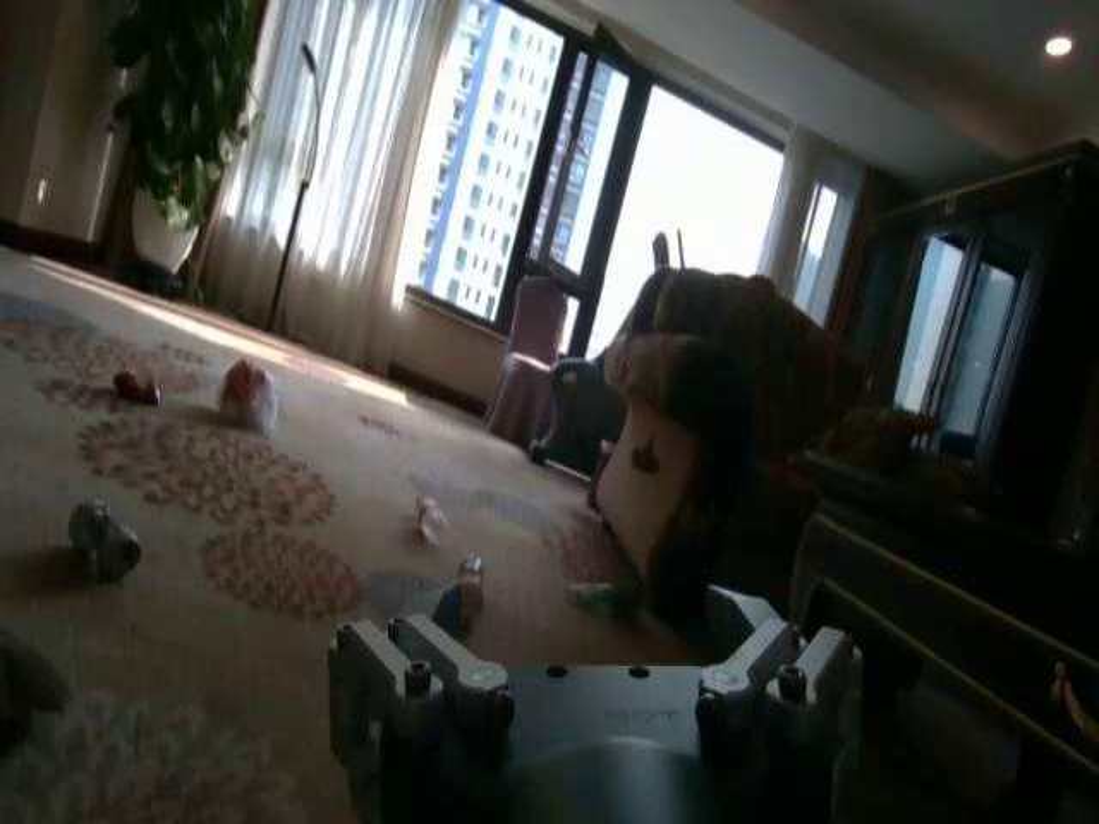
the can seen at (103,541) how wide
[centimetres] Something like 8.2 cm.
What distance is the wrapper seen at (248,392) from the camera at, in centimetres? Its depth is about 173.3 cm.
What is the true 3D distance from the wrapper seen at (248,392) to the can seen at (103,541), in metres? I'd say 0.939 m.
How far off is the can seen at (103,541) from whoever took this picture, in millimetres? 855 mm.
